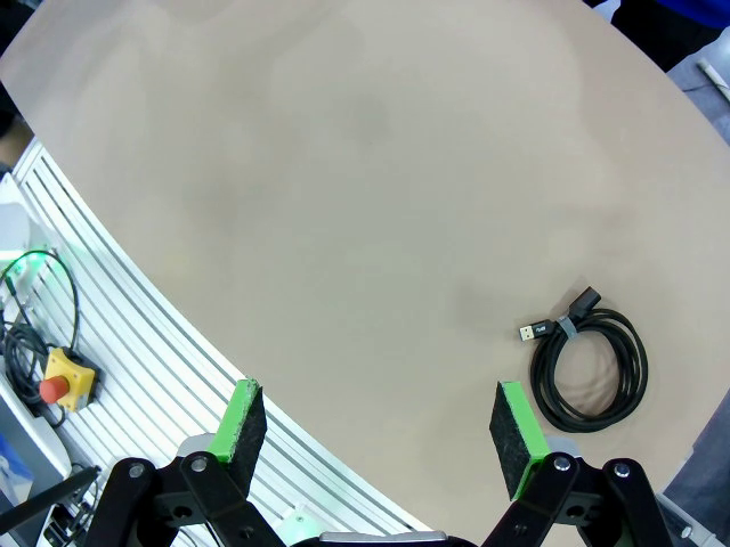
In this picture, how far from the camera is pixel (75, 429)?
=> It's 568 mm away.
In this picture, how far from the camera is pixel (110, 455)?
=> It's 561 mm away.
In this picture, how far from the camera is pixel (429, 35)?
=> It's 390 mm away.
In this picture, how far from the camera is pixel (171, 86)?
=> It's 408 mm away.
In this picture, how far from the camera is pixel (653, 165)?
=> It's 372 mm away.
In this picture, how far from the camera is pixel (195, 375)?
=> It's 550 mm away.
